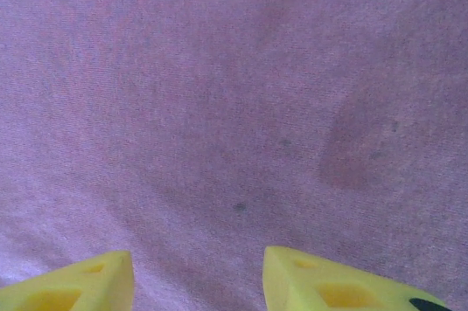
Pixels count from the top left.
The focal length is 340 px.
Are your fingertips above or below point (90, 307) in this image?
above
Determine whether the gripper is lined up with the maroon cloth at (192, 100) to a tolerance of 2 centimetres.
no
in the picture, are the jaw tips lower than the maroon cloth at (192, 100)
yes
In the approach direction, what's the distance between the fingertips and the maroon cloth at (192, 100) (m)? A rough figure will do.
about 0.03 metres
